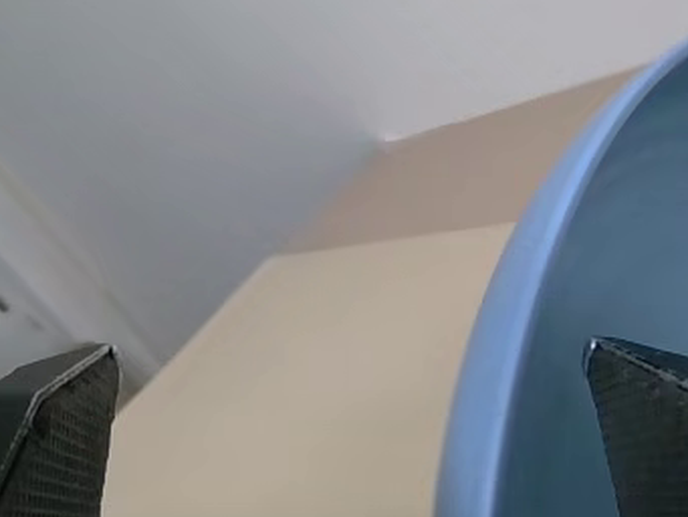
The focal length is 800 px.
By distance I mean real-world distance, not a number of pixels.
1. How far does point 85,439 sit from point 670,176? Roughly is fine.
The distance separating point 670,176 and point 85,439 is roughly 10 cm.
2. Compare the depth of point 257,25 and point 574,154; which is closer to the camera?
From the camera's viewpoint, the closer of point 257,25 and point 574,154 is point 574,154.
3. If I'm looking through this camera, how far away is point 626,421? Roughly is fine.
The photo places point 626,421 at a depth of 9 cm.
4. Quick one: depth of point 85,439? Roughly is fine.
The range from the camera to point 85,439 is 9 cm.
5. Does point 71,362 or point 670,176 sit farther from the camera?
Comparing point 71,362 with point 670,176, the object at greater depth is point 670,176.
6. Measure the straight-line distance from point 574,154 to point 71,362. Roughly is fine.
A string stretched from point 574,154 to point 71,362 would measure 7 cm.
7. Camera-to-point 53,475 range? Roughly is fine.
Point 53,475 sits 7 cm from the camera.
